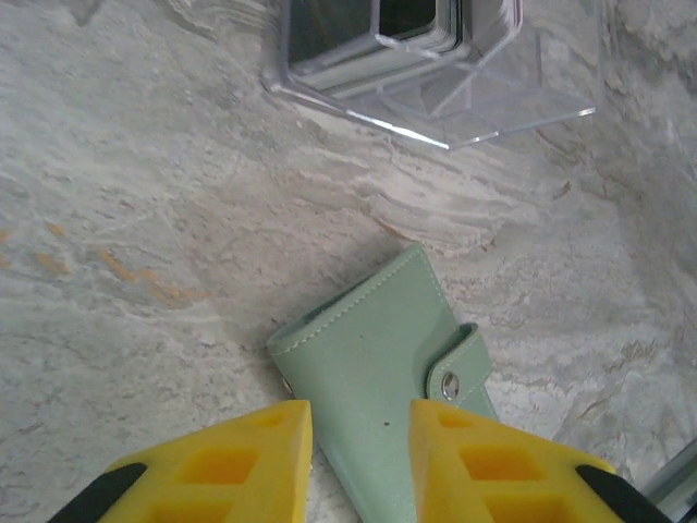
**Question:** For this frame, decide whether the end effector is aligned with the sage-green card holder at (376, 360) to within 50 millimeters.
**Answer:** yep

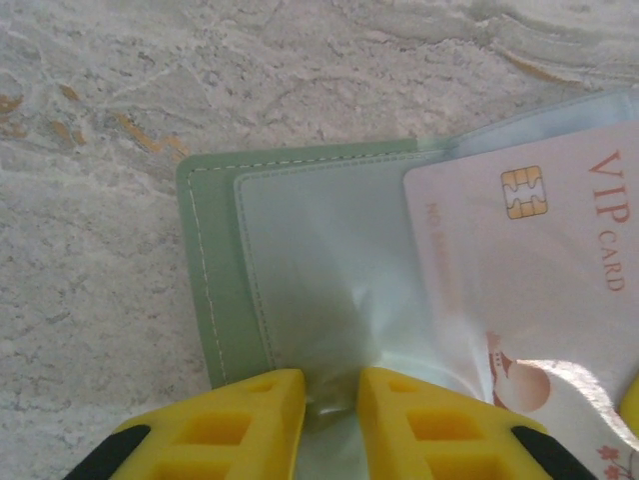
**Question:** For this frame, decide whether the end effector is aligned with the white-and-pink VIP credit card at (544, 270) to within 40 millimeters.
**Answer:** nope

